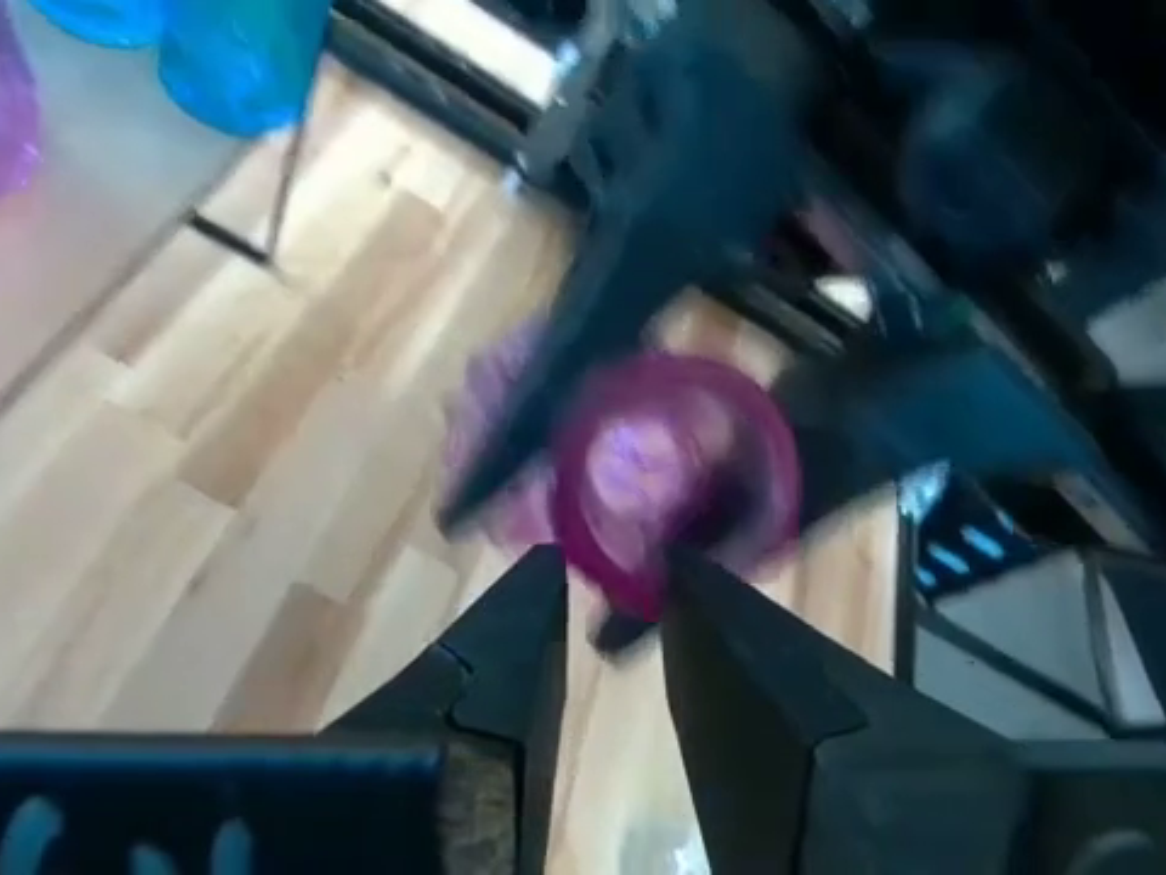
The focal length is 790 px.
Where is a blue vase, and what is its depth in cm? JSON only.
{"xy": [241, 44], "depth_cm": 32.7}
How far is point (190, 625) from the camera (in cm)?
38.3
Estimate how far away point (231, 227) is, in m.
0.506
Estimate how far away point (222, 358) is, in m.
0.460
